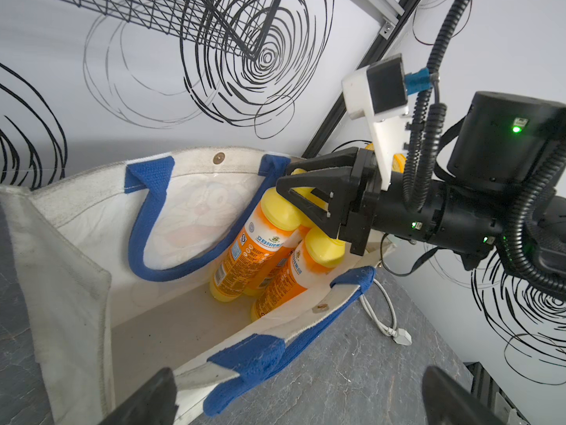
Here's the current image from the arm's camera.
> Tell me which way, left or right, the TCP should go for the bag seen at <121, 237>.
Left.
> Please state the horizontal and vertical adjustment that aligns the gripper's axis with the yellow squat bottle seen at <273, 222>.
2.7 cm left, 4.0 cm down.
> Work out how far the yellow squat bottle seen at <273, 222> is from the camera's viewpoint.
About 29.2 cm.
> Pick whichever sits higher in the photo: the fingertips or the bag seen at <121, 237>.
The bag seen at <121, 237>.
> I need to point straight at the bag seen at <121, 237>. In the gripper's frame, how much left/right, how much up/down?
15.9 cm left, 2.7 cm down.
